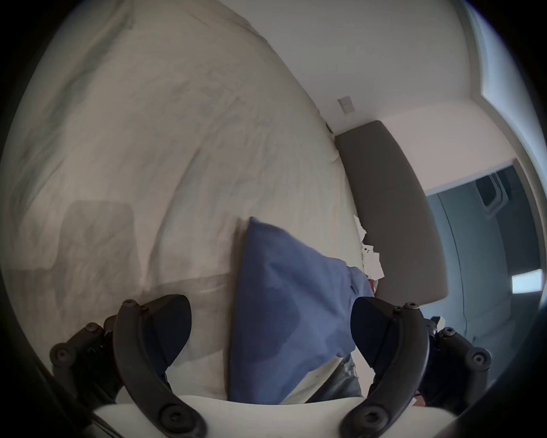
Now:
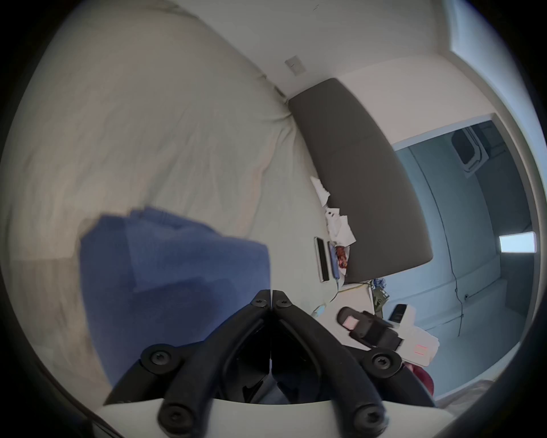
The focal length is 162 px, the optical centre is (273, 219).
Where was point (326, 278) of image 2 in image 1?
hidden
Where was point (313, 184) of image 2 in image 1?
[355, 222]
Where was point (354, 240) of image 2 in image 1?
[382, 276]
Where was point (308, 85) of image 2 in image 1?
[354, 125]
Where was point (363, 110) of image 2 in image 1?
[402, 156]
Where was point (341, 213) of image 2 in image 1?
[374, 250]
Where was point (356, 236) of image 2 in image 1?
[385, 272]
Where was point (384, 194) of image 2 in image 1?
[413, 236]
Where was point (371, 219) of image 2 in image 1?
[400, 258]
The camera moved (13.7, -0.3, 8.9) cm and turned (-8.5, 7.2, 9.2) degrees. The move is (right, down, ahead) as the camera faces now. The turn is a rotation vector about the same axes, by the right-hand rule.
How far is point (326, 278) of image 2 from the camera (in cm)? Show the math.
Match in image 1: hidden, so can't triangulate
Depth by eye ≈ 51.3 cm
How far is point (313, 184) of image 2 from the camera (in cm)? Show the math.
Match in image 1: (355, 222)
Lens distortion: too large to triangulate
Depth by eye ≈ 78.1 cm
